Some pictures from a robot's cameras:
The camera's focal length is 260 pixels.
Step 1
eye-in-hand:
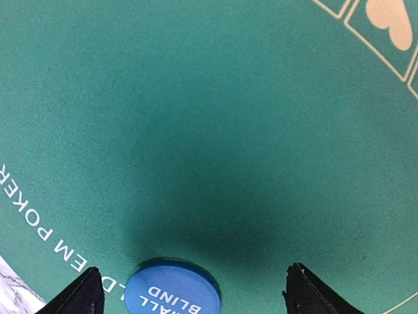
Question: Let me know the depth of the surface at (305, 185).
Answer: 0.105 m.

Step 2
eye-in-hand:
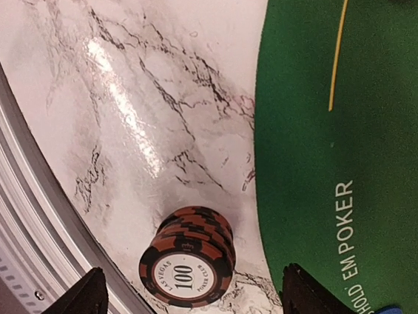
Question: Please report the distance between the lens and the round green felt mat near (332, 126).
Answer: 0.115 m.

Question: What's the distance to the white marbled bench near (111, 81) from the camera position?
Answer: 0.117 m.

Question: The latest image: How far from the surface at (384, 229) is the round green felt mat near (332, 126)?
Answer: 0.077 m.

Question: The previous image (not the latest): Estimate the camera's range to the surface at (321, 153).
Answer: 0.103 m.

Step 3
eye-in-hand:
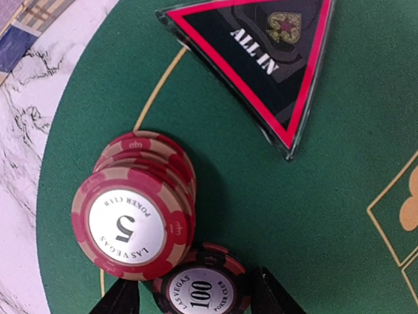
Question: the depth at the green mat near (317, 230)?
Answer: 0.092 m.

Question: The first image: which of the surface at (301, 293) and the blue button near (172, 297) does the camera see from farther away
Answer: The blue button near (172, 297).

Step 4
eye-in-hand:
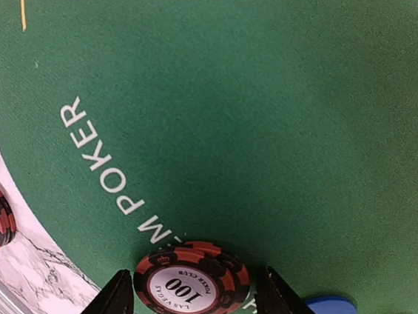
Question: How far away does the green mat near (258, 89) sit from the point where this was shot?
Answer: 0.077 m.

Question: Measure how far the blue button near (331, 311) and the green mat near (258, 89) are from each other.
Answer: 0.105 m.

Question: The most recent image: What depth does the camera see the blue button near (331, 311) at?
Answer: 0.097 m.

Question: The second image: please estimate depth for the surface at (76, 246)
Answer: 0.146 m.

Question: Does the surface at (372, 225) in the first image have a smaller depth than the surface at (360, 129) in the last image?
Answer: No.

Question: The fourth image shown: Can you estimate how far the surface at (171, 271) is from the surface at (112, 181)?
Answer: 0.039 m.

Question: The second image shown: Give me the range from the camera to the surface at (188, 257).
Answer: 0.096 m.

